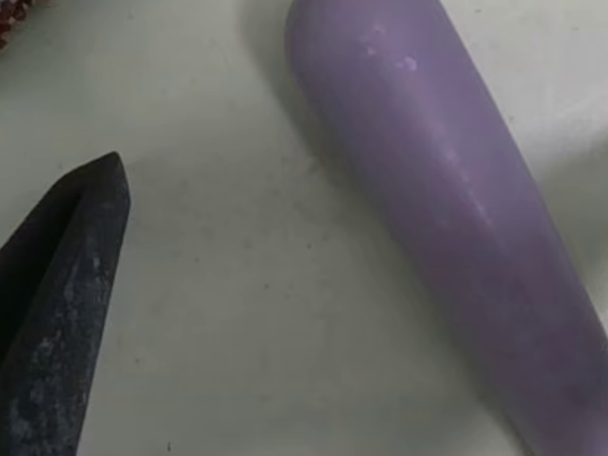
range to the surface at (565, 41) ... 13 centimetres
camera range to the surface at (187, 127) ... 14 centimetres
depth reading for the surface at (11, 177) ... 14 centimetres
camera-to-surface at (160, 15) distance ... 13 centimetres
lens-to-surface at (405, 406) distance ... 14 centimetres
